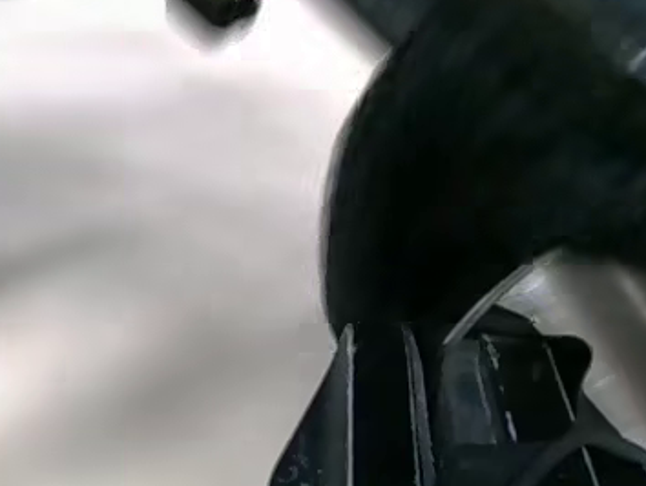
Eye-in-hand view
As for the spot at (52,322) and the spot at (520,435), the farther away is the spot at (52,322).
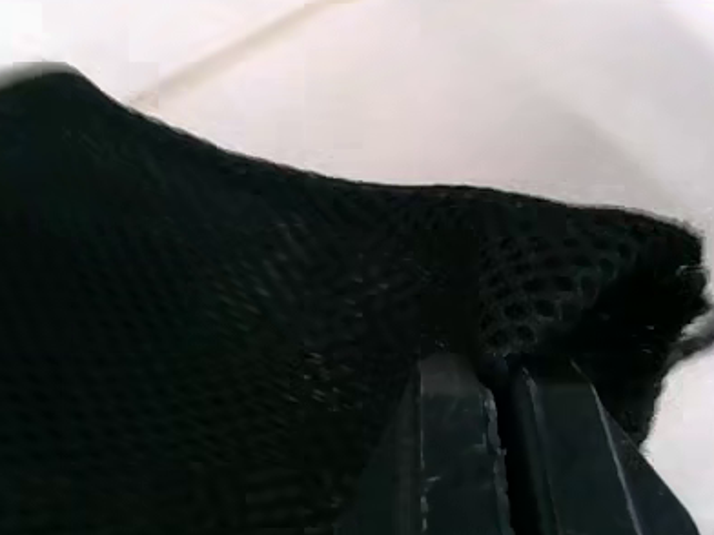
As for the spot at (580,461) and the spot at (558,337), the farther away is the spot at (558,337).
